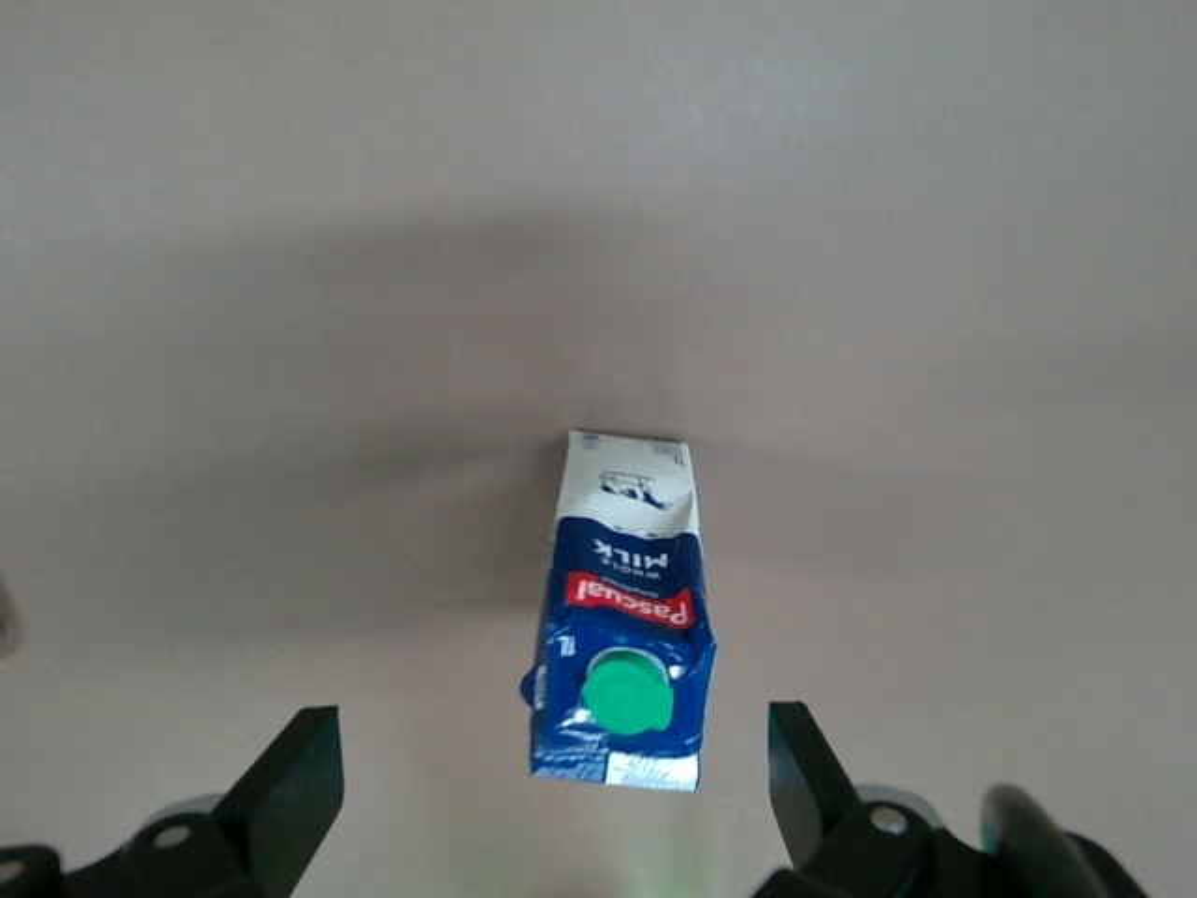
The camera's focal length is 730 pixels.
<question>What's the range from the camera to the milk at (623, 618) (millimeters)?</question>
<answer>297 mm</answer>
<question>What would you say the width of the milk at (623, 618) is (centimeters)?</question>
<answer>6.9 cm</answer>
